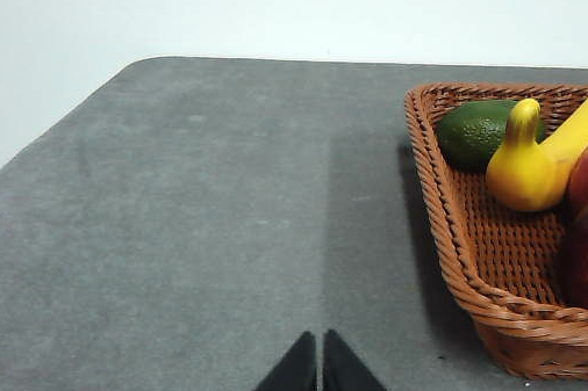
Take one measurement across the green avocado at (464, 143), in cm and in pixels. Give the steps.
Actual size ~ 5.5 cm
Edges: (456, 167), (481, 101)
Apparent size = sqrt((481 - 456)**2 + (167 - 101)**2) = 71 px
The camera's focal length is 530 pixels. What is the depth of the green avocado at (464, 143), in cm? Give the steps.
Depth = focal length * actual size / apparent size = 530 * 5.5 / 71 = 41.1 cm
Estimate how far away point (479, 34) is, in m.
0.685
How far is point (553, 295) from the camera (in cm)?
30.2
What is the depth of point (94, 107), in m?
0.563
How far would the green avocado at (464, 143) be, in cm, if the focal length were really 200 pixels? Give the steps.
Depth = focal length * actual size / apparent size = 200 * 5.5 / 71 = 15.5 cm
